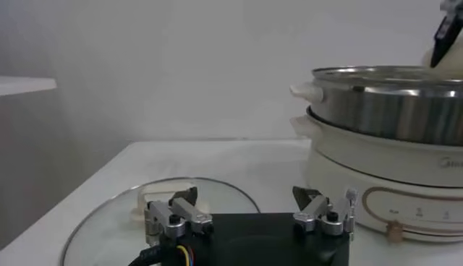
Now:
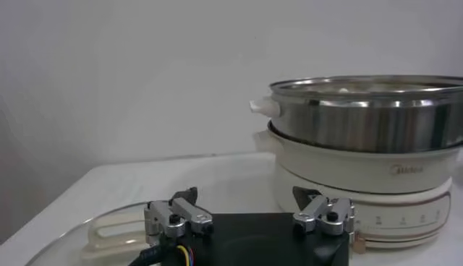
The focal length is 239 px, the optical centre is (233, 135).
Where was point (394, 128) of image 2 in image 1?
[447, 118]
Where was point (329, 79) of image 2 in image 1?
[374, 69]
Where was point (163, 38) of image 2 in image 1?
[204, 22]
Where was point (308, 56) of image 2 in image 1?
[351, 44]
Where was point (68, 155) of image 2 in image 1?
[112, 130]
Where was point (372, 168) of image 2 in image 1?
[417, 158]
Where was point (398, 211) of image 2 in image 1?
[441, 204]
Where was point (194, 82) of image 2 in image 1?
[232, 67]
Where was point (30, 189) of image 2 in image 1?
[79, 159]
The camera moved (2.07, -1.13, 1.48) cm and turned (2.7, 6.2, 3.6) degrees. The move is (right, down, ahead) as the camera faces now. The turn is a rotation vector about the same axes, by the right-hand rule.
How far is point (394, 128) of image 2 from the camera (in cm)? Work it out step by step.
In image 1: (447, 118)
Lens distortion: small
With the camera's turn undone = (447, 118) rotated by (-2.7, -6.2, -3.6) degrees = (403, 119)
Shift in x = 403 − 394 = 9 px, too small to triangulate
Depth ≈ 26.6 cm
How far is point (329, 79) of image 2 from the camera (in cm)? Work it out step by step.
In image 1: (374, 69)
Lens distortion: small
With the camera's turn undone = (374, 69) rotated by (-2.7, -6.2, -3.6) degrees = (336, 77)
Shift in x = 336 − 329 = 7 px, too small to triangulate
Depth ≈ 51.6 cm
